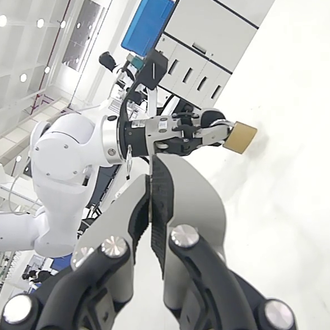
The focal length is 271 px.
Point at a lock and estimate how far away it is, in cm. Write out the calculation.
Location: (241, 137)
Endpoints: (233, 150), (247, 125)
Apparent span = √((247 − 233)² + (150 − 125)²) = 29 px
Real span ≈ 4.1 cm
Distance = focal length × real span ÷ apparent span = 271 × 4.1 ÷ 29 = 38.3 cm
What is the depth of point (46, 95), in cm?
587.1
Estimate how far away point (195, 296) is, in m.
0.080
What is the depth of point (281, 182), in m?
0.296
